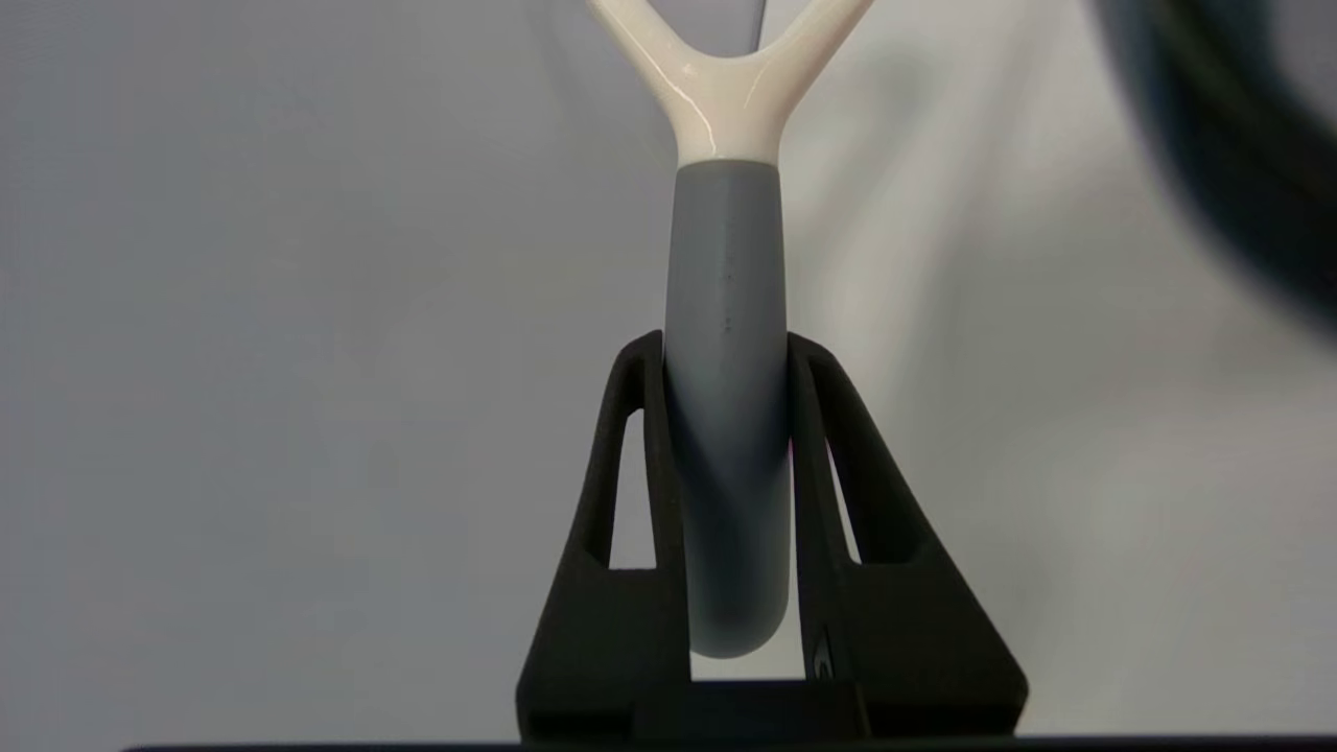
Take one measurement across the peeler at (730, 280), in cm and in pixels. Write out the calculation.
Real span: about 10.5 cm
Endpoints: (730, 57), (730, 657)
Span in pixels = 657 - 57 = 600 px
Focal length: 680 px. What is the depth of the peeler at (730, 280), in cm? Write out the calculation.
Depth = focal length * real span / span in pixels = 680 * 10.5 / 600 = 11.9 cm
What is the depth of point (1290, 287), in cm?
13.5
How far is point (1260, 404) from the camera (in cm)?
14.2
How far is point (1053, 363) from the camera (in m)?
0.171
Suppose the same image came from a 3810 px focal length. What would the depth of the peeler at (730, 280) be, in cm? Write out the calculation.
Depth = focal length * real span / span in pixels = 3810 * 10.5 / 600 = 66.7 cm
